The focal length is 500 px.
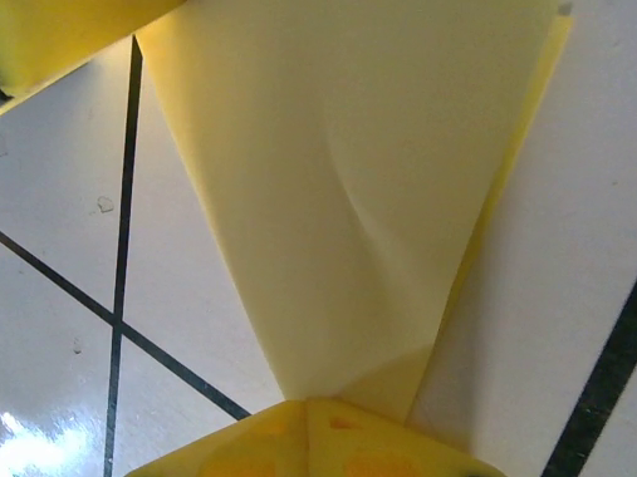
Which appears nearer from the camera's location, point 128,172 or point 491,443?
point 491,443

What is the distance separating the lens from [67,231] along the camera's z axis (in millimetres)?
133

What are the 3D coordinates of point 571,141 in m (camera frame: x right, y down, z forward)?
(0.031, -0.012, 0.062)

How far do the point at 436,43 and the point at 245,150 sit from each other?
38 mm

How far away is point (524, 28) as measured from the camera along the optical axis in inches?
2.46

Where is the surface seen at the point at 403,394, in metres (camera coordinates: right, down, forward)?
(0.014, 0.026, 0.082)

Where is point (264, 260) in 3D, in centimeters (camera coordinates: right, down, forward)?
(-1.0, 0.4, 9.3)

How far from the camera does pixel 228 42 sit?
3.43 inches

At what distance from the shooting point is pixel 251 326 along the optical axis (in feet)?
0.325

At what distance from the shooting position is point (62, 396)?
153 millimetres

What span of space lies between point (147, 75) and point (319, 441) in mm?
80

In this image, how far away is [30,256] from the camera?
148mm

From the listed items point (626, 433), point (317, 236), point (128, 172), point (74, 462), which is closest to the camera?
point (626, 433)

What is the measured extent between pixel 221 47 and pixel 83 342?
0.314 feet

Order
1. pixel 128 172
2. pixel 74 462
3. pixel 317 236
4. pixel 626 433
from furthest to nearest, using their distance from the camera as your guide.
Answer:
pixel 74 462 > pixel 128 172 > pixel 317 236 > pixel 626 433

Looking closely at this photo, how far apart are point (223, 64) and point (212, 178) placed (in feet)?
0.070

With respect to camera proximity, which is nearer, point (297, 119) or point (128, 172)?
point (297, 119)

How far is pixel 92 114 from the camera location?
0.383 feet

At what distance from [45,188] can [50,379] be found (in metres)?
0.064

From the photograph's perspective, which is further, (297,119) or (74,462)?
(74,462)

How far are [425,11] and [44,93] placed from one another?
0.343 feet

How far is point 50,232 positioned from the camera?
13.8 cm

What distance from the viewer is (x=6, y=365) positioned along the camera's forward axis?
0.570 ft
